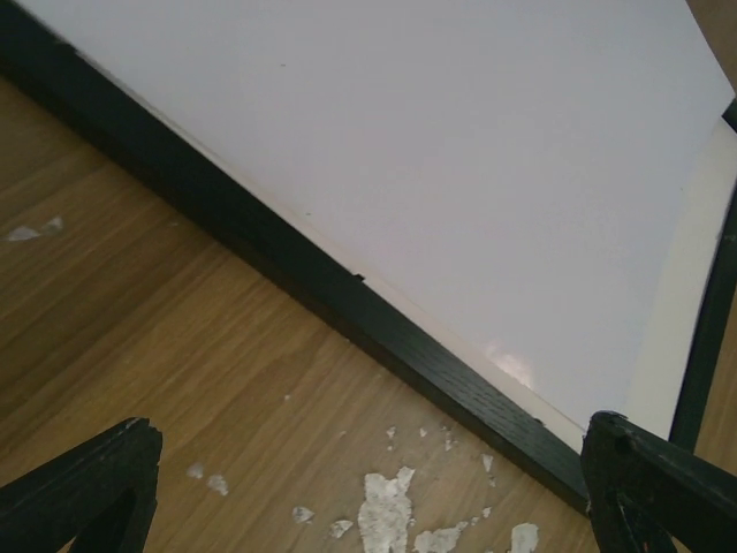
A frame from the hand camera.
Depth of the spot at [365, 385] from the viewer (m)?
0.217
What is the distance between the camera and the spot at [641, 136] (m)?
0.334
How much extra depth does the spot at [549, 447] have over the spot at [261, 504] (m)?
0.038
